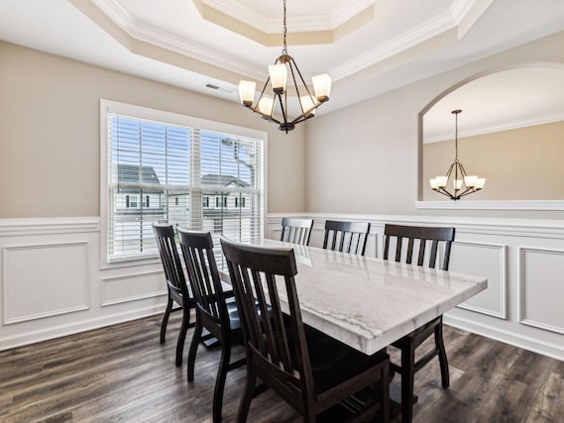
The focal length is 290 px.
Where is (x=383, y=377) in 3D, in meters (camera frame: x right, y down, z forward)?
(0.42, 0.70, 1.21)

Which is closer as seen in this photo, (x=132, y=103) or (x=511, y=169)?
(x=132, y=103)

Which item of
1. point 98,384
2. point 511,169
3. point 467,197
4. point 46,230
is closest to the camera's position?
point 98,384

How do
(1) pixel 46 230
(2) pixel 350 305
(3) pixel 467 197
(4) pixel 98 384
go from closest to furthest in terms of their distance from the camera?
(2) pixel 350 305
(4) pixel 98 384
(1) pixel 46 230
(3) pixel 467 197

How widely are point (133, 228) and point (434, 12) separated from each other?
10.8ft

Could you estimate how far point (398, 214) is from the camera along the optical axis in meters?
3.19

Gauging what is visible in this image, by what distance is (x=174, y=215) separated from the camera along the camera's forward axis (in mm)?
3199

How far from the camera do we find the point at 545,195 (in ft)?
15.3

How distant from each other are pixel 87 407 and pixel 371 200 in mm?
3117

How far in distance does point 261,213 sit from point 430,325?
8.57 ft

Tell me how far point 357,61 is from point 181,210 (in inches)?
97.1

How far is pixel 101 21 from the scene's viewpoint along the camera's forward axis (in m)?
2.22

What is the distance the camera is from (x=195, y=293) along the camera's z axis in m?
1.82

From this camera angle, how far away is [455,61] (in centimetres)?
262

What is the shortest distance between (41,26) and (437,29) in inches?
121

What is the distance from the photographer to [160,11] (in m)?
2.33

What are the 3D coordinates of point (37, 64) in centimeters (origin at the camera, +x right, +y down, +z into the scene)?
(-206, -123, 247)

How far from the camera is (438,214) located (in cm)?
285

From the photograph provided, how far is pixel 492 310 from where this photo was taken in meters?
2.51

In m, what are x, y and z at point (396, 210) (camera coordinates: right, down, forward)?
(1.29, -0.01, 3.22)

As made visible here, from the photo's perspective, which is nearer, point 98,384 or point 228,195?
point 98,384

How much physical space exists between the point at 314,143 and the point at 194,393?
3.42 metres

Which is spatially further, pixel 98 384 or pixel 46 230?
pixel 46 230
